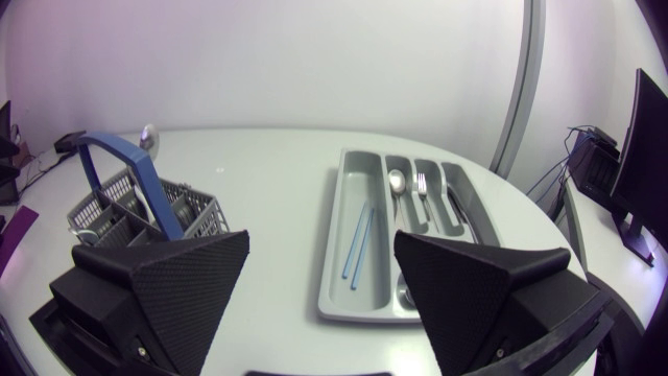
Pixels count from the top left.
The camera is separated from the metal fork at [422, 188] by 0.46 m.
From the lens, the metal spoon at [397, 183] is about 0.48 m away.
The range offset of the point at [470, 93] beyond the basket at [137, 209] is 0.42 m.
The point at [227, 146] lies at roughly 0.63 m from the camera.
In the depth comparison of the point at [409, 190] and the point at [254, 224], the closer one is the point at [254, 224].
